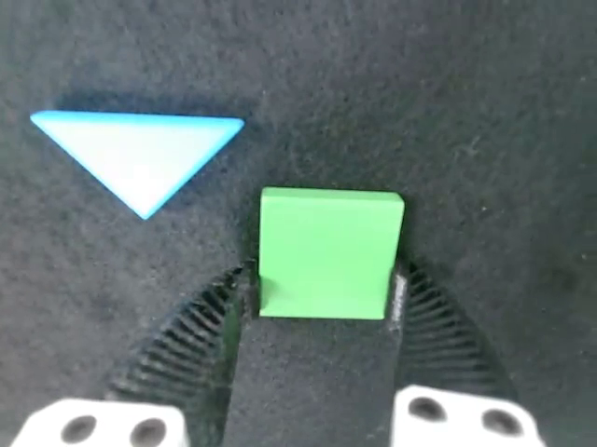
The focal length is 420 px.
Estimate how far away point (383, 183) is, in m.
0.11
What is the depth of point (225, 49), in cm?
9.8
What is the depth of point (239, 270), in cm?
11.3
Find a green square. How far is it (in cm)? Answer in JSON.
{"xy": [329, 252], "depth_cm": 10.6}
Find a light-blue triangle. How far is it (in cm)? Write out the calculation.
Position in the image: (140, 153)
Opposite edges: (133, 210), (137, 113)
Size in pixels = √((137 - 133)² + (210 - 113)²) = 97 px
True size ≈ 2.3 cm
Distance = focal length · true size / size in pixels = 420 · 2.3 / 97 = 10.0 cm
